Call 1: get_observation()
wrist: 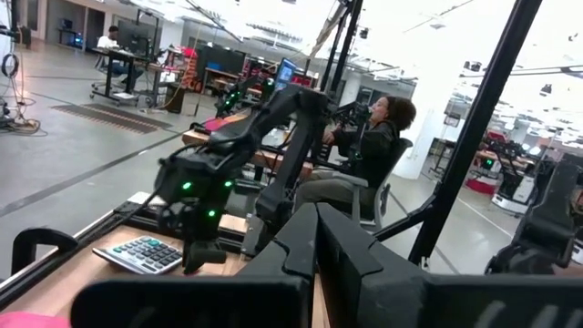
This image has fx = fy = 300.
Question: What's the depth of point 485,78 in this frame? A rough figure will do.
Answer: roughly 60 cm

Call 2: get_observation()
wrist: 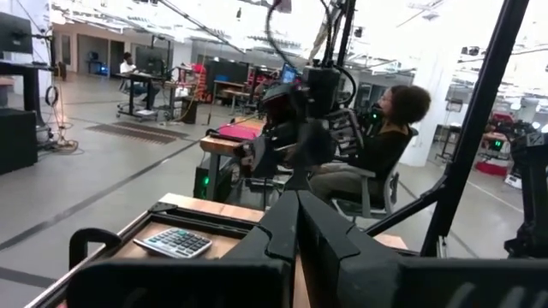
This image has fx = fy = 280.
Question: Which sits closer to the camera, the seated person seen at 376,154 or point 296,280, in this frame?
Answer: point 296,280

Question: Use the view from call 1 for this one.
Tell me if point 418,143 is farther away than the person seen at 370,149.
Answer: yep

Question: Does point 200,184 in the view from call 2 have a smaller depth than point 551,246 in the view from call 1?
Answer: nope

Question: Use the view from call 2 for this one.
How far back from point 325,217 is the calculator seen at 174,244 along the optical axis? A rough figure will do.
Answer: roughly 53 cm

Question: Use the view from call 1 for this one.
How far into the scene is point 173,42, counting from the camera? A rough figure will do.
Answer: roughly 491 cm

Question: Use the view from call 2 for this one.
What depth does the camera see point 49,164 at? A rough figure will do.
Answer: roughly 306 cm

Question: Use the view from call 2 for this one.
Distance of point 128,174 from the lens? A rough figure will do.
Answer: roughly 311 cm

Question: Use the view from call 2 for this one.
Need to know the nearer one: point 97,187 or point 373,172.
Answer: point 373,172

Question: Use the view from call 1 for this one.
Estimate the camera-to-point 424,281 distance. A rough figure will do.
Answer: roughly 4 cm

